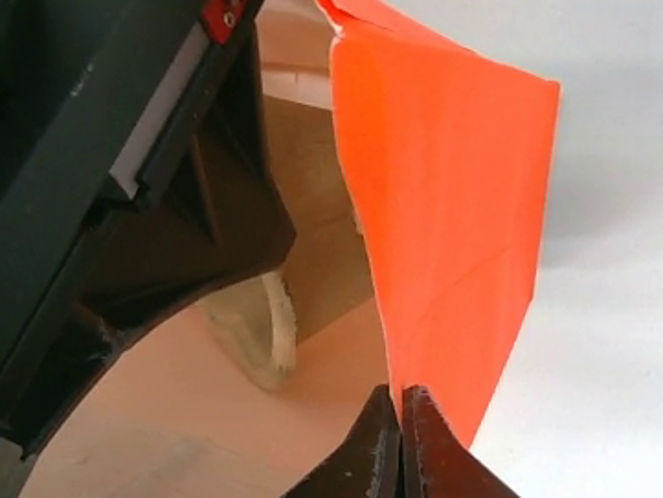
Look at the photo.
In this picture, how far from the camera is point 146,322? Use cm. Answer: 13.9
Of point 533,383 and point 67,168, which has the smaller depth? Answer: point 67,168
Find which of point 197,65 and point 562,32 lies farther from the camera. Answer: point 562,32
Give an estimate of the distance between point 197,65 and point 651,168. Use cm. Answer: 33.6
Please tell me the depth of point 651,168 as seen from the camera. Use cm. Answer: 38.9
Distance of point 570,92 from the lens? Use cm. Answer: 39.4
